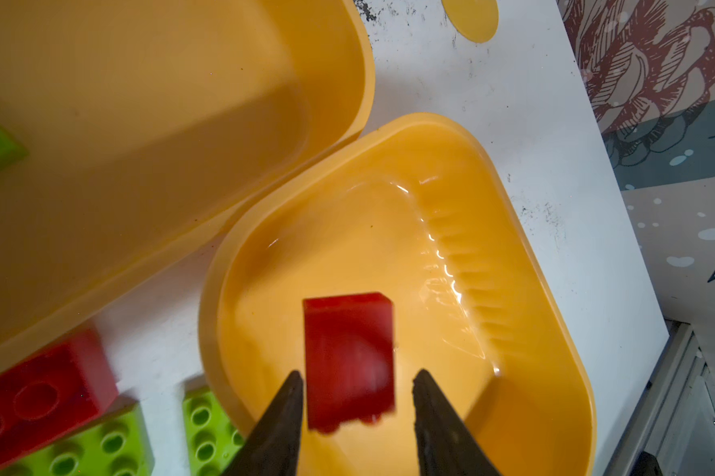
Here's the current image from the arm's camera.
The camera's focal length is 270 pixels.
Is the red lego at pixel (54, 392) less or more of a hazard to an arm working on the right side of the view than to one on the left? less
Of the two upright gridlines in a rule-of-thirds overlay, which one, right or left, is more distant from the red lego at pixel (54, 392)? right
